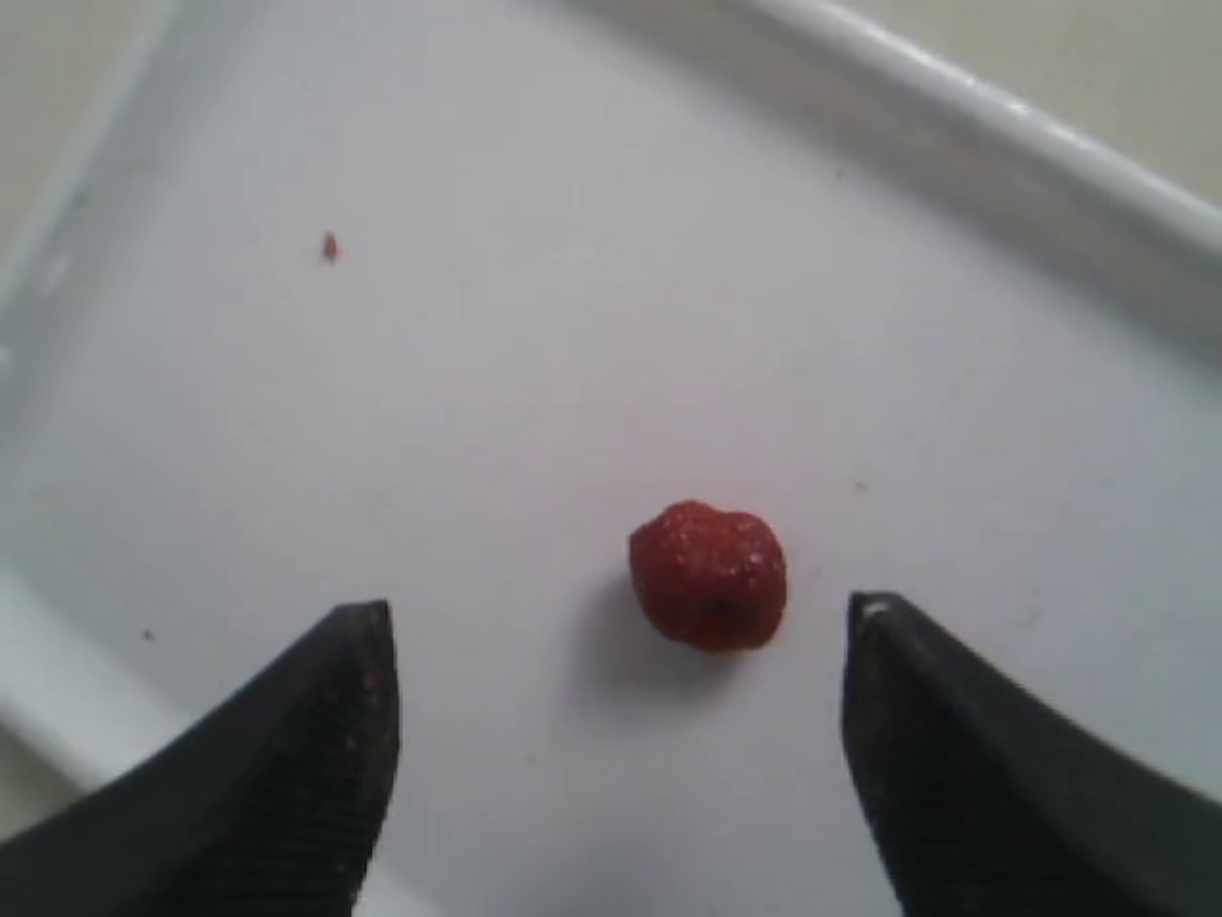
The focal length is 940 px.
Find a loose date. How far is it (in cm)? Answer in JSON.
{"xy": [709, 575], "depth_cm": 14.5}
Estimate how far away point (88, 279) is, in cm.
18.8
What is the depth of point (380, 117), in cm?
17.8
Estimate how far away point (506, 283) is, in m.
0.172
